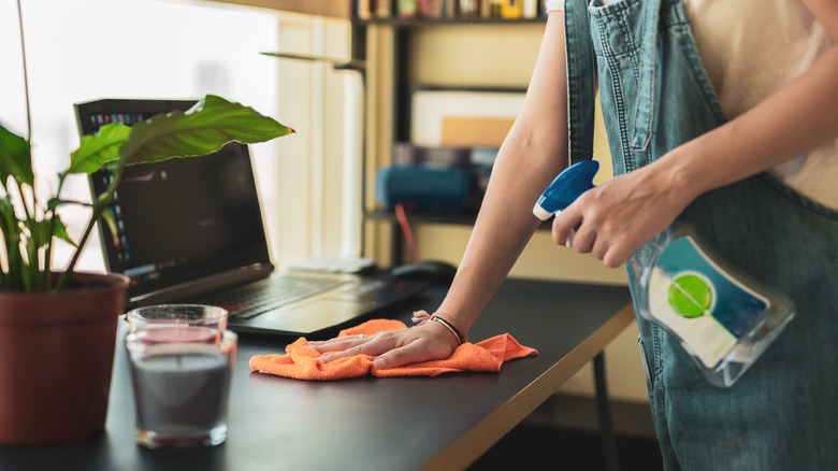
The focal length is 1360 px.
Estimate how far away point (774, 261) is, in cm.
127.6
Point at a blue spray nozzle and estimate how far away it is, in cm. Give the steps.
Pixel: (566, 188)
Endpoints: (536, 215), (596, 161)
Size in the image = √((596 − 536)² + (215 − 161)²) = 81 px
True size ≈ 7.7 cm
Depth = focal length × true size ÷ size in the image = 1360 × 7.7 ÷ 81 = 129.3 cm
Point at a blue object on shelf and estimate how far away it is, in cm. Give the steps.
Pixel: (423, 187)
Endpoints: (375, 185), (470, 189)
Size in the image = √((470 − 375)² + (189 − 185)²) = 95 px
True size ≈ 18.4 cm
Depth = focal length × true size ÷ size in the image = 1360 × 18.4 ÷ 95 = 263.4 cm
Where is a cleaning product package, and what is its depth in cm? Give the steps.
Pixel: (692, 290)
Endpoints: (557, 179), (763, 351)
Size in the image = √((763 − 557)² + (351 − 179)²) = 268 px
True size ≈ 25.1 cm
Depth = focal length × true size ÷ size in the image = 1360 × 25.1 ÷ 268 = 127.4 cm
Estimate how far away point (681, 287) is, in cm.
126.3
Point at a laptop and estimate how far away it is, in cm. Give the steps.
Pixel: (216, 241)
Endpoints: (77, 122), (355, 322)
Size in the image = √((355 − 77)² + (322 − 122)²) = 342 px
True size ≈ 44.3 cm
Depth = focal length × true size ÷ size in the image = 1360 × 44.3 ÷ 342 = 176.2 cm
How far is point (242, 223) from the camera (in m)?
1.910
